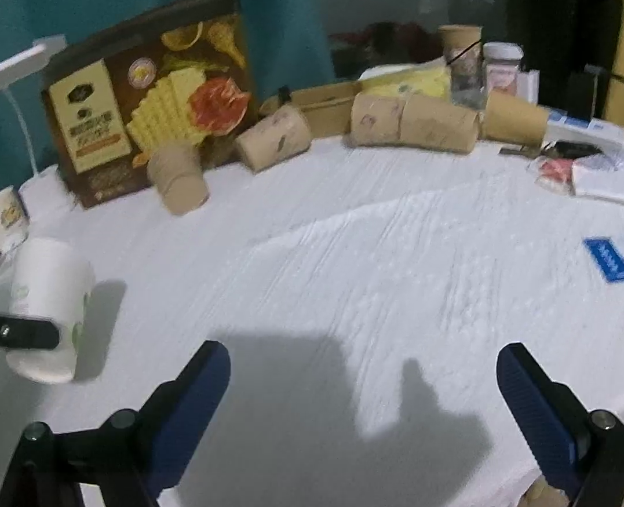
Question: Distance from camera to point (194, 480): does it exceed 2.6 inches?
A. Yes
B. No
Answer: A.

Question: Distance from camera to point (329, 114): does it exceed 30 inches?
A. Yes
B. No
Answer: B.

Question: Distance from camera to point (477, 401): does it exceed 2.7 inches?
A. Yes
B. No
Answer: A.

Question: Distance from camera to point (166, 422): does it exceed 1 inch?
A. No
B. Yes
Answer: B.

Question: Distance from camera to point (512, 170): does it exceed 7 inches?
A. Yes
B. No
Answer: A.

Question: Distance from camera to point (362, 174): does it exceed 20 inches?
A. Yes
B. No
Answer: B.

